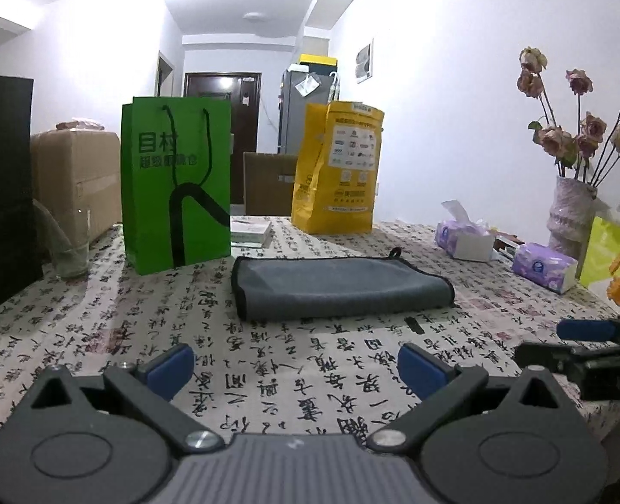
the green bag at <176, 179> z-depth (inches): 18
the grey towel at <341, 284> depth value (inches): 17
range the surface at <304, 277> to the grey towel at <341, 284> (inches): 2
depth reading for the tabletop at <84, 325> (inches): 11
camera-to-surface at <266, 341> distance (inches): 12
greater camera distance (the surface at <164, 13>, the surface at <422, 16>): surface at <164, 13>
